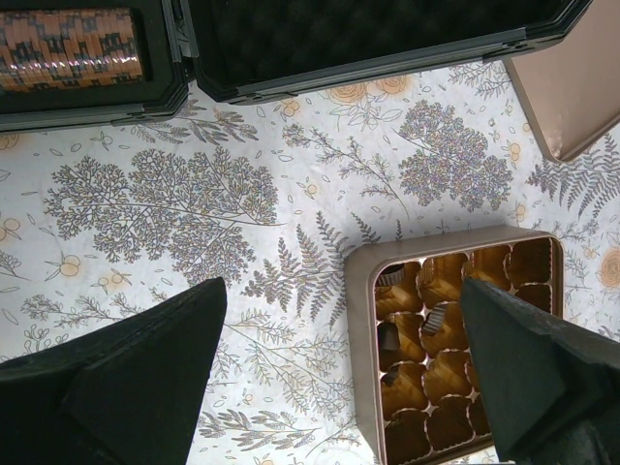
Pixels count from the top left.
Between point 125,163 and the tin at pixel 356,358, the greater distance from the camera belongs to the tin at pixel 356,358.
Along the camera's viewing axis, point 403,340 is 350 millimetres out.
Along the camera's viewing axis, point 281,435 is 359 millimetres out.
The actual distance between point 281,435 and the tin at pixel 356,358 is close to 93 millimetres.
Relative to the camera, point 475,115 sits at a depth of 364 millimetres.
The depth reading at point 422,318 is 353 millimetres.
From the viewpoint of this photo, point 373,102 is 340 millimetres away.
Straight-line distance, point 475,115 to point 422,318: 188 millimetres.
